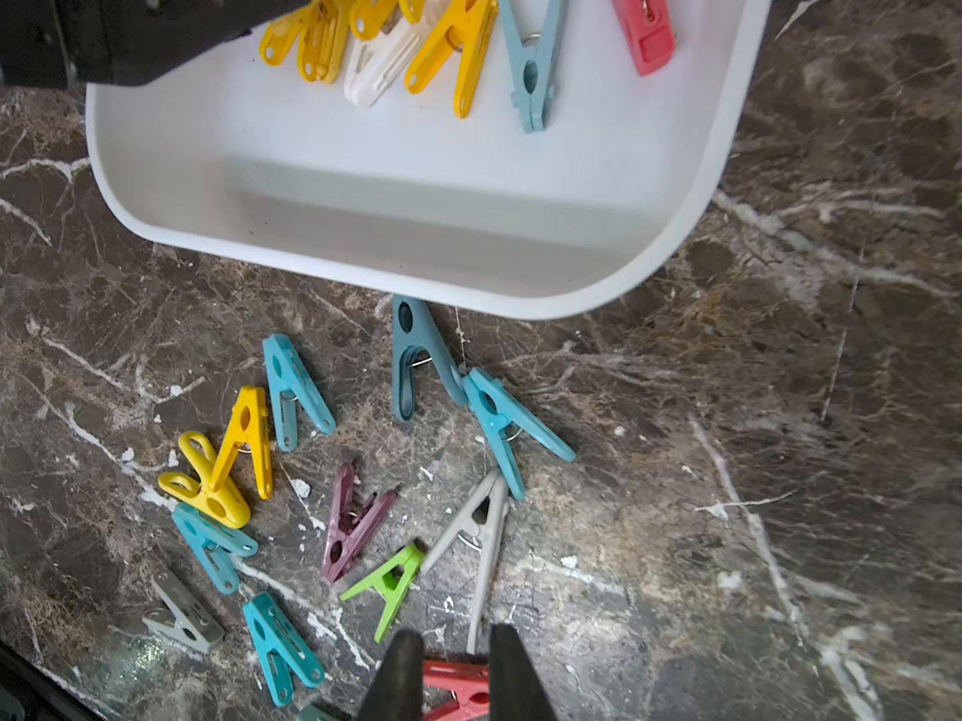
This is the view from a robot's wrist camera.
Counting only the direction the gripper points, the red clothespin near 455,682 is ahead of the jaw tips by 6.7 cm.
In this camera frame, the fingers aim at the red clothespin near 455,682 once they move down.
